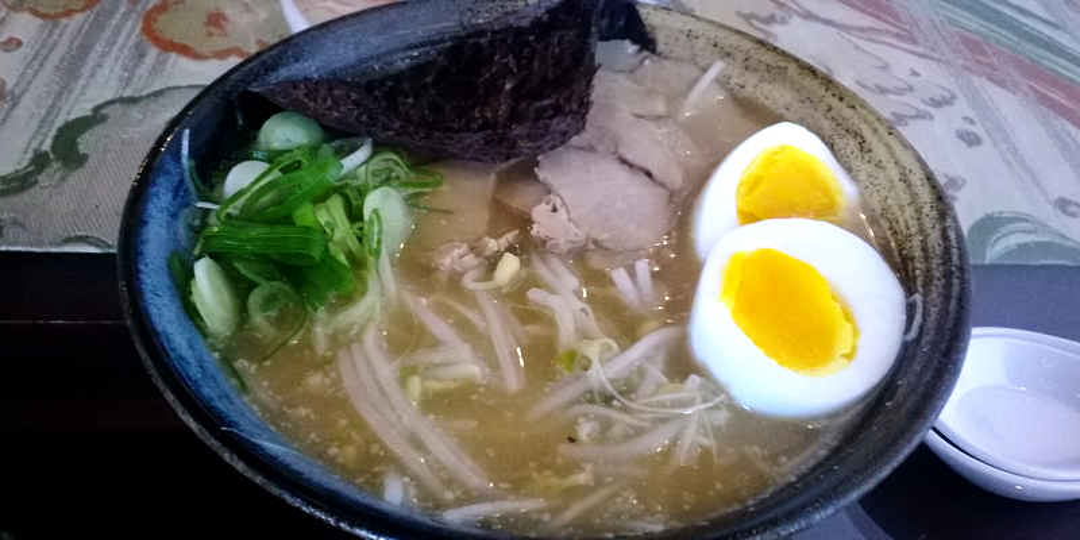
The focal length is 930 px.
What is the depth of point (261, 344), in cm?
22.1
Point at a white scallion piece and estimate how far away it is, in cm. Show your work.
Location: (215, 297)
Opposite edges: (201, 258), (226, 335)
Span in the image = √((226 − 201)² + (335 − 258)²) = 81 px
Physical span ≈ 1.8 cm
Depth = focal length × physical span / span in the image = 930 × 1.8 / 81 = 20.7 cm
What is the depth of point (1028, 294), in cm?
27.6
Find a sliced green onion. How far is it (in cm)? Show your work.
Location: (265, 242)
Opposite edges: (200, 236), (326, 246)
Span in the image = √((326 − 200)² + (246 − 236)²) = 126 px
Physical span ≈ 2.9 cm
Depth = focal length × physical span / span in the image = 930 × 2.9 / 126 = 21.4 cm
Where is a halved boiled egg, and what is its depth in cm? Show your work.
Location: (795, 316)
Opposite edges: (695, 303), (901, 332)
Span in the image = √((901 − 695)² + (332 − 303)²) = 208 px
Physical span ≈ 4.8 cm
Depth = focal length × physical span / span in the image = 930 × 4.8 / 208 = 21.5 cm
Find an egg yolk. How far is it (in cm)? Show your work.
Location: (789, 312)
Opposite edges: (729, 259), (848, 363)
Span in the image = √((848 − 729)² + (363 − 259)²) = 158 px
Physical span ≈ 3.7 cm
Depth = focal length × physical span / span in the image = 930 × 3.7 / 158 = 21.8 cm
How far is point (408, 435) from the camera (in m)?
0.210
